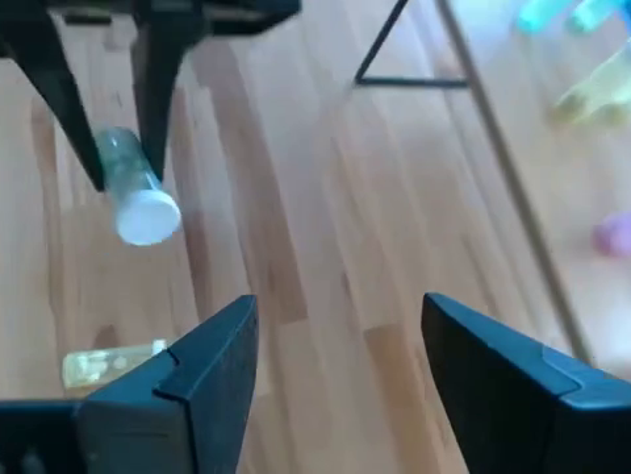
- Before I do anything, I need to know how wide the white cap near column 147, row 211 is.
- 1.1 inches
- Give the depth of the white cap near column 147, row 211 relative to the camera.
(1) 4.4 inches
(2) 7.4 inches
(3) 12.6 inches
(4) 2.6 inches
- (2)
